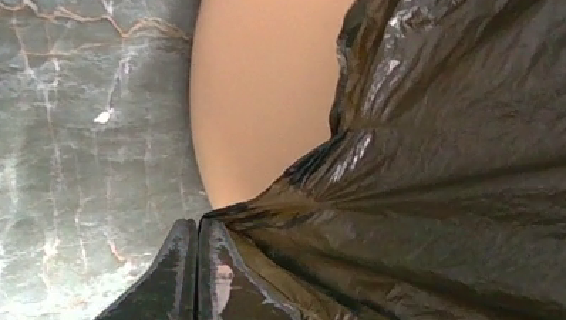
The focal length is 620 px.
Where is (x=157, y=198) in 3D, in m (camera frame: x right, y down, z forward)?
(-0.045, 0.013, 0.212)

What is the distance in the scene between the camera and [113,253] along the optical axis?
20.5cm

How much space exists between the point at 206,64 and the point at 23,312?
98 mm

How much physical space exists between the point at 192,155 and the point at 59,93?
0.062 metres

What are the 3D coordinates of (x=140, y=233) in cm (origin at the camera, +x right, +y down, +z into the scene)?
(-5.0, 2.6, 21.1)

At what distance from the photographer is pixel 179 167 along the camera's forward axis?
0.216 meters

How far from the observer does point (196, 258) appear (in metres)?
0.116

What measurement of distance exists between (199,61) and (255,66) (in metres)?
0.018

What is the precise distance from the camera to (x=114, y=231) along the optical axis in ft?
0.662

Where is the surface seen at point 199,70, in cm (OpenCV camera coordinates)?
(-2.8, -2.9, 20.0)

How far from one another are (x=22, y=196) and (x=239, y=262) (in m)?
0.088

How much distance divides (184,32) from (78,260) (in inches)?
3.23

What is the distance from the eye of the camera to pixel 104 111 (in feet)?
0.597

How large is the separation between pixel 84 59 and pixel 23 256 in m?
0.062

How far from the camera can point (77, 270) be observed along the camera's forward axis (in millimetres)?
195

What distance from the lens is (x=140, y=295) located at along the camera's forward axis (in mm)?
96

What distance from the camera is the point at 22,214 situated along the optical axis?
0.563 feet

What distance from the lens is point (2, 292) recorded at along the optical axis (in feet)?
0.574
